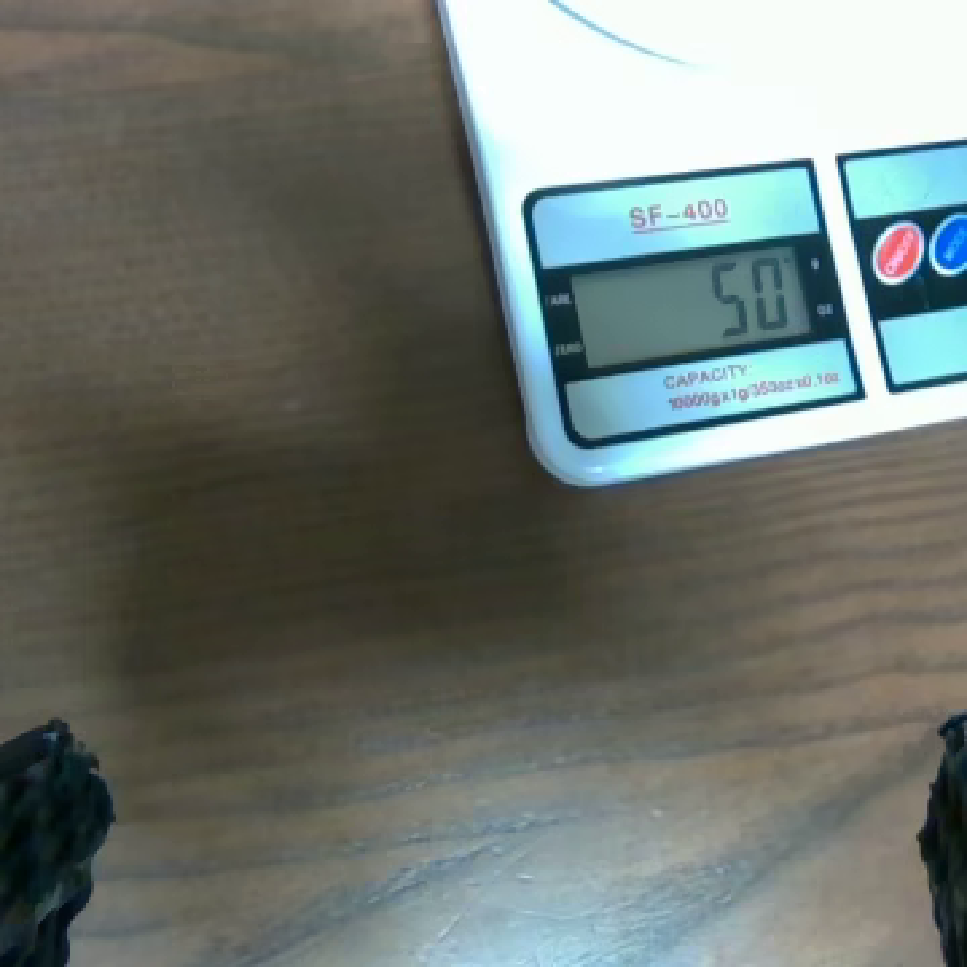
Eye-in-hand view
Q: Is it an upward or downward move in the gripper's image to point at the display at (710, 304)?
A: Camera frame says up.
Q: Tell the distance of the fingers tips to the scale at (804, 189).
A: approx 154 mm
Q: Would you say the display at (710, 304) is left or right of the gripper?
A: My answer: right.
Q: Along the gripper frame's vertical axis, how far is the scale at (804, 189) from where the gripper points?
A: Go 46 mm up.
